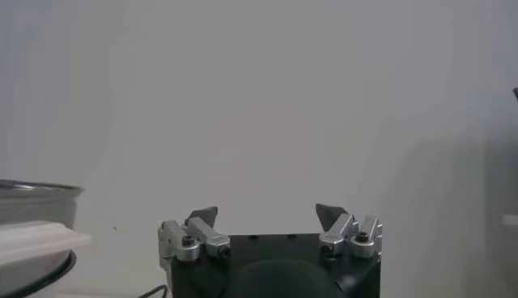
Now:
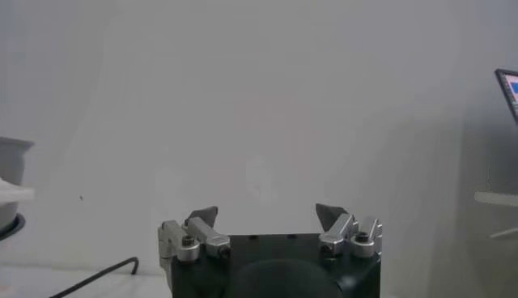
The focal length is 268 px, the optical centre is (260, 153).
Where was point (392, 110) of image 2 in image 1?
[409, 134]
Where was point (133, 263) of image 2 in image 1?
[162, 290]
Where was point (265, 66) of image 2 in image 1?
[282, 98]
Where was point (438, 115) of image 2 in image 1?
[458, 137]
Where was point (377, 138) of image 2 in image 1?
[396, 162]
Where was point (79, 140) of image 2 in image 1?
[114, 174]
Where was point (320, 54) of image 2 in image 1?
[335, 84]
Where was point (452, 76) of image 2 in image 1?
[470, 98]
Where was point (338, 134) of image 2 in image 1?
[357, 160]
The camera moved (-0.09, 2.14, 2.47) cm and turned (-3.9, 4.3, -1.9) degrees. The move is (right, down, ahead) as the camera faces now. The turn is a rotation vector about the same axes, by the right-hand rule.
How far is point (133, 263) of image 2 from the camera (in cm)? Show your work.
In image 1: (162, 290)
Lens distortion: small
With the camera's turn undone = (162, 290) rotated by (3.9, -4.3, 1.9) degrees = (138, 268)
Disparity in x = 138 − 133 = 5 px, too small to triangulate
Depth by eye ≈ 50.3 cm
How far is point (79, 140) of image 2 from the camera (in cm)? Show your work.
In image 1: (114, 174)
Lens distortion: small
With the camera's turn undone = (114, 174) rotated by (3.9, -4.3, 1.9) degrees = (87, 151)
Disparity in y = 151 − 140 = 11 px
Pixels from centre = 151 − 153 = -2 px
Depth = (focal length × move down − pixels from centre × move ahead) ÷ disparity = (268 × 2.14 − (-2) × 2.47) ÷ 11 = (573.52 − (-4.94)) ÷ 11 = 578.46 ÷ 11 = 52.6 cm
